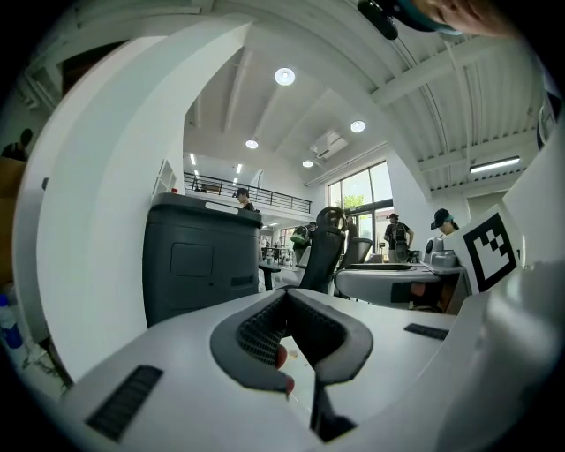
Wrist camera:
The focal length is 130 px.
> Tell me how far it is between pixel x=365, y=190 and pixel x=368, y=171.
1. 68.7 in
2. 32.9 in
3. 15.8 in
2.
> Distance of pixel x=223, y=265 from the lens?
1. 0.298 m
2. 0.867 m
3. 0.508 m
3.
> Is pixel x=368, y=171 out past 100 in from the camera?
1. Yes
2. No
1.
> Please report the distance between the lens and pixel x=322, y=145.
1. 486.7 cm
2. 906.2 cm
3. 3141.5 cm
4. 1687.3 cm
1.
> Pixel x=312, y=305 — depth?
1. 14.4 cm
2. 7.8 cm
2.
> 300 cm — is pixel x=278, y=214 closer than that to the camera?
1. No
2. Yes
1.
